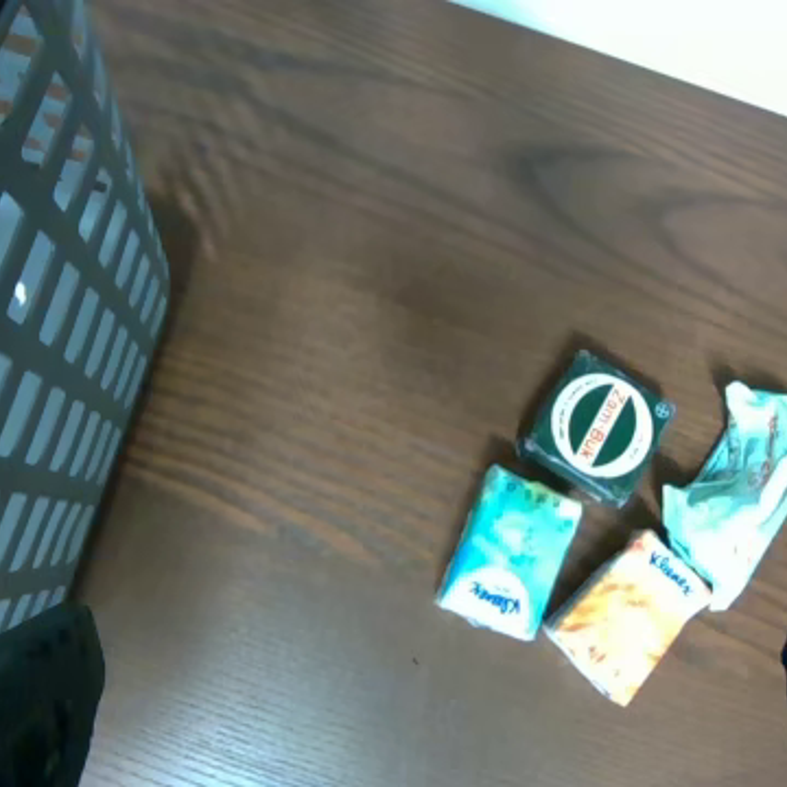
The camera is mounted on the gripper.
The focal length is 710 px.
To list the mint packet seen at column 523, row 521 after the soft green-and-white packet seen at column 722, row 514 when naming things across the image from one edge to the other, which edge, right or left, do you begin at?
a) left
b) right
b
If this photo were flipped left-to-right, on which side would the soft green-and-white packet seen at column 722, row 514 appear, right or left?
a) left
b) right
a
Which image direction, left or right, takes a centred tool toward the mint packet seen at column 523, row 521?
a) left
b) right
b
